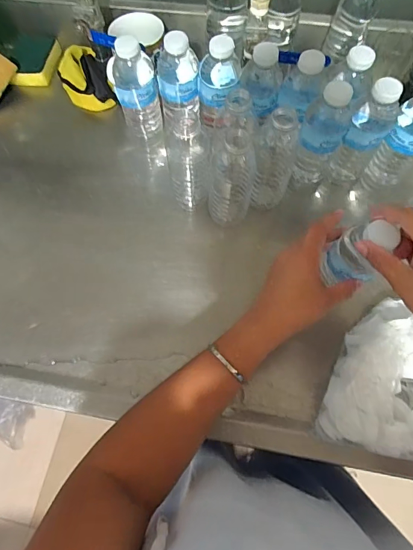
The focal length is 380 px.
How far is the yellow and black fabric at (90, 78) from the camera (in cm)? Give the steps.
Edges: (73, 44), (98, 112)
Real span: about 12.8 cm
Span in pixels = sqrt((98 - 73)^2 + (112 - 44)^2) = 72 px
Distance = focal length * real span / span in pixels = 380 * 12.8 / 72 = 67.6 cm
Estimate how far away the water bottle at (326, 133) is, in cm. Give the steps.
Edges: (345, 81), (296, 186)
Real span: about 15.9 cm
Span in pixels = sqrt((345 - 296)^2 + (186 - 81)^2) = 116 px
Distance = focal length * real span / span in pixels = 380 * 15.9 / 116 = 52.1 cm
